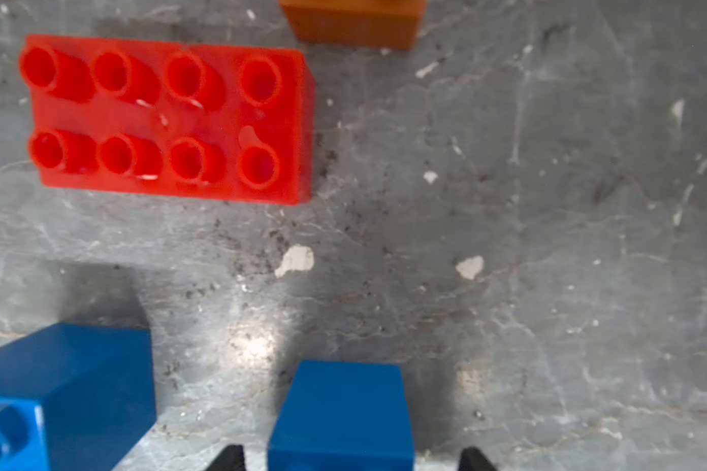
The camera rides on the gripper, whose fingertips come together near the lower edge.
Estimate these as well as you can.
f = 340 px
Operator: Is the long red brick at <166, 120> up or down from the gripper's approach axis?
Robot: up
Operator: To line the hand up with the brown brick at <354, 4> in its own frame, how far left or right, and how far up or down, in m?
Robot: 0.001 meters left, 0.102 meters up
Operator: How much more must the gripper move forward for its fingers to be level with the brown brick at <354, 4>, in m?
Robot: 0.025 meters
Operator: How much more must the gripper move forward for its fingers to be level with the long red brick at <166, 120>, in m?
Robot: 0.026 meters
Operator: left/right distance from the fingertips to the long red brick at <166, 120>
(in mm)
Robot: 47 millimeters left
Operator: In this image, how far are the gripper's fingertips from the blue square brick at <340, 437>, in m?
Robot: 0.026 meters
